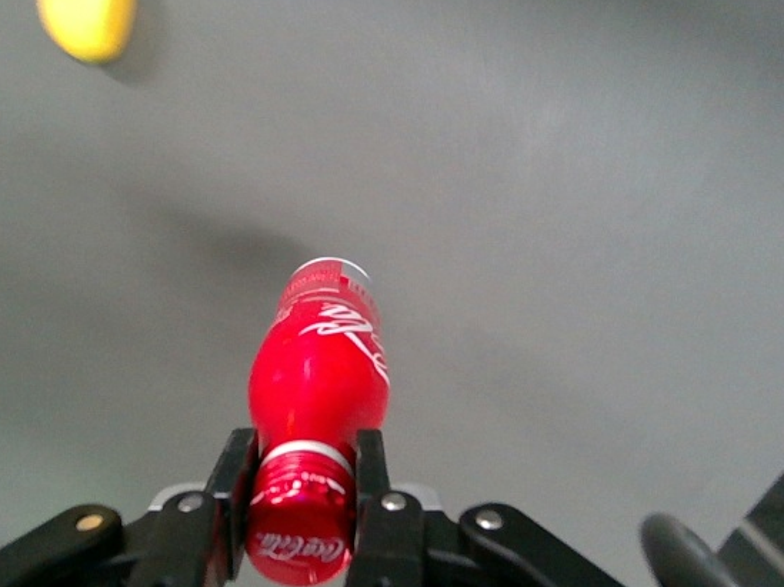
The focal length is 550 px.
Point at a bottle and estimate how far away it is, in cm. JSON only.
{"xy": [319, 387], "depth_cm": 16.0}
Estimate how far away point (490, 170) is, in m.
0.44
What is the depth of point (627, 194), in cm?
43.6
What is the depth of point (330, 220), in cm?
45.9
